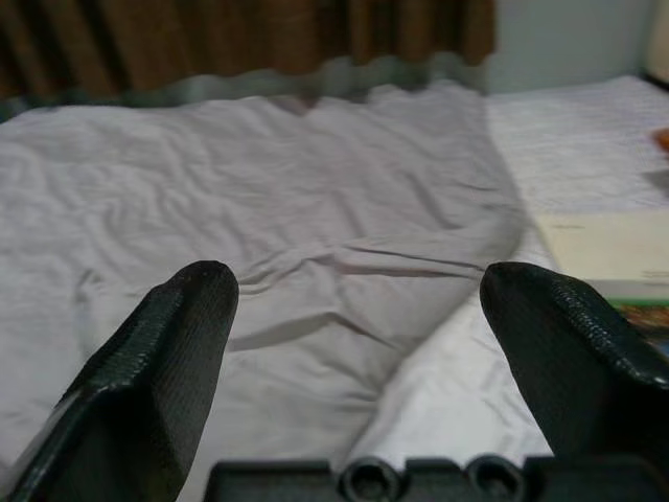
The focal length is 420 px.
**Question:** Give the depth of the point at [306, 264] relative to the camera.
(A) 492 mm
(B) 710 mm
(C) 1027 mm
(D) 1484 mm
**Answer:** A

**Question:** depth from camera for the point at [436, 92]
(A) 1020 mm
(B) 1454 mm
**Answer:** A

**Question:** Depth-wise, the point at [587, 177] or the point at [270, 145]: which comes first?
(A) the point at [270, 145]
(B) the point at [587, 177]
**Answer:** B

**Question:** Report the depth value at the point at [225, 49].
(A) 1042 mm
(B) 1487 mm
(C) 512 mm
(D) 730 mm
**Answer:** A

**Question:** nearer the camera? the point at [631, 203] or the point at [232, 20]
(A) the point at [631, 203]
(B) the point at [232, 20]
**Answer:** A

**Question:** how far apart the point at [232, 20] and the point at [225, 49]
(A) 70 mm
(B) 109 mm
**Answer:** A

